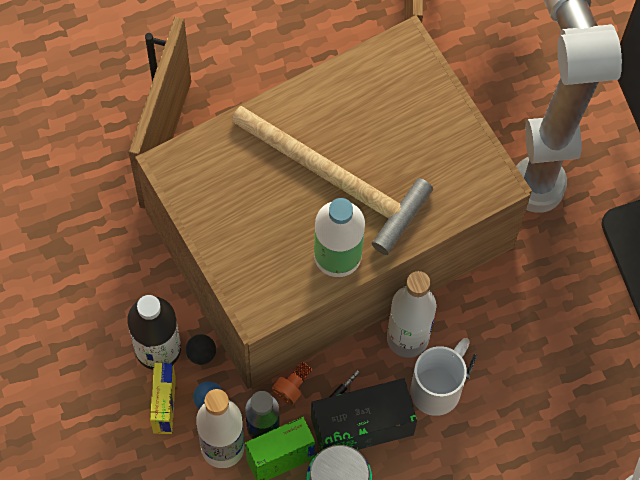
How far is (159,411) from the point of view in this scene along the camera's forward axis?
248.0 cm

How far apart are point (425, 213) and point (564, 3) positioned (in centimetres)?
33.5

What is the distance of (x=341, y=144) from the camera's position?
248.1 cm

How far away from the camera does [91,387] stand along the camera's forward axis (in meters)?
2.56

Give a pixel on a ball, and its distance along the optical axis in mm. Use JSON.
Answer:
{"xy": [200, 349], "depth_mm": 2542}

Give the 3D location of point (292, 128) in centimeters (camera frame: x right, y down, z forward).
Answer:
(-3.7, -15.1, 248.9)

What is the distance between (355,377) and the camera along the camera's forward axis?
2.57 m

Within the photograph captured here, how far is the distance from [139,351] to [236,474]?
0.706 ft

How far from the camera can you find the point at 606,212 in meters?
2.66

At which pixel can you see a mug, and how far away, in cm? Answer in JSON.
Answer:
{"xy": [439, 379], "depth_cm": 257.2}

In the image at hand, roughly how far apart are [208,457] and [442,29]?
0.75 metres

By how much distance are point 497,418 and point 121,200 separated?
62.6 cm

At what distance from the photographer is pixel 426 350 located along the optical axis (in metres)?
2.49

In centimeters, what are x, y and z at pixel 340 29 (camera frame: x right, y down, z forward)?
(3.1, -31.7, 277.1)

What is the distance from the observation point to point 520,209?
2496 mm

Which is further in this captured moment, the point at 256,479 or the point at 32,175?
the point at 32,175

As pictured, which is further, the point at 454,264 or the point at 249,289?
the point at 454,264

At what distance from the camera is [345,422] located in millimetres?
2472

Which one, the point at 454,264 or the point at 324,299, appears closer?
the point at 324,299
